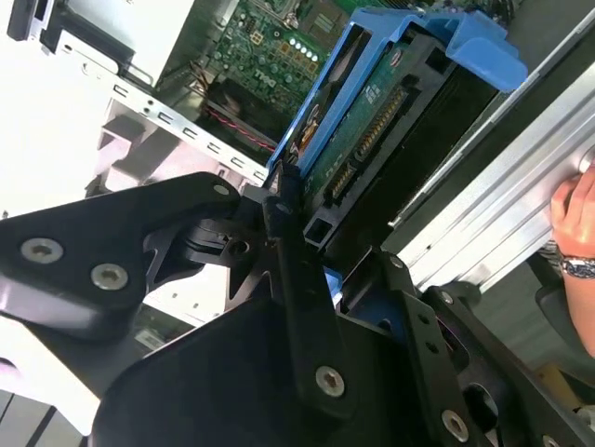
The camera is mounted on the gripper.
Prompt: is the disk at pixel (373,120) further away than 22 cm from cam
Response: No

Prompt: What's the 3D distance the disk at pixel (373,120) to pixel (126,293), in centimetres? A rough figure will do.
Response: Estimated: 8 cm.

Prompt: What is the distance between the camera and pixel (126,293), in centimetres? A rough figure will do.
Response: That's 7 cm.

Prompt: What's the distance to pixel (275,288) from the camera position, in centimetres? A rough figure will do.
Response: It's 8 cm away.

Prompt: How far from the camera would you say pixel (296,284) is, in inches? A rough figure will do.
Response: It's 3 in away.

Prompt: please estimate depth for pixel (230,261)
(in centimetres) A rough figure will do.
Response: About 11 cm from the camera.

